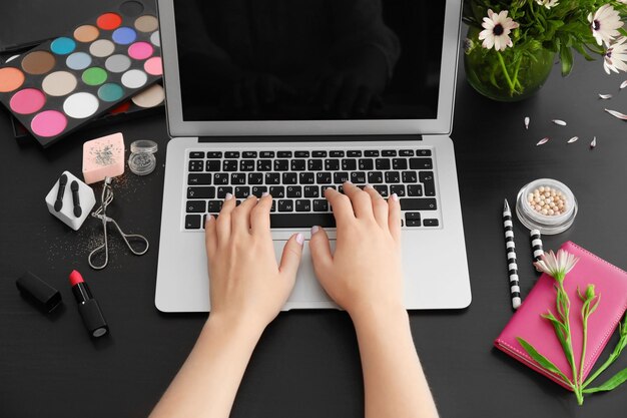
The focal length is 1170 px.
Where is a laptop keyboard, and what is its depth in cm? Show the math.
Position in the image: (310, 183)
Endpoints: (186, 183), (435, 183)
Apparent size = 435 - 186 = 249 px
True size: about 27.1 cm
Depth = focal length * true size / apparent size = 1170 * 27.1 / 249 = 127.3 cm
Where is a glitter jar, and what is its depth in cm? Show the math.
Position in the image: (537, 215)
Endpoints: (516, 198), (576, 214)
Apparent size = sqrt((576 - 516)^2 + (214 - 198)^2) = 62 px
True size: about 6.6 cm
Depth = focal length * true size / apparent size = 1170 * 6.6 / 62 = 124.5 cm
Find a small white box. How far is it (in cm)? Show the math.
Position in the image: (69, 201)
Endpoints: (64, 171), (77, 230)
Apparent size = sqrt((77 - 64)^2 + (230 - 171)^2) = 60 px
True size: about 6.4 cm
Depth = focal length * true size / apparent size = 1170 * 6.4 / 60 = 124.8 cm
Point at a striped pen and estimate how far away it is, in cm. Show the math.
Position in the image: (511, 256)
Endpoints: (506, 198), (516, 308)
Apparent size = sqrt((516 - 506)^2 + (308 - 198)^2) = 110 px
True size: about 11.6 cm
Depth = focal length * true size / apparent size = 1170 * 11.6 / 110 = 123.4 cm
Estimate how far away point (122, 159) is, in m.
1.293
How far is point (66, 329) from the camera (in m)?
1.201
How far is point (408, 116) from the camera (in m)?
1.280
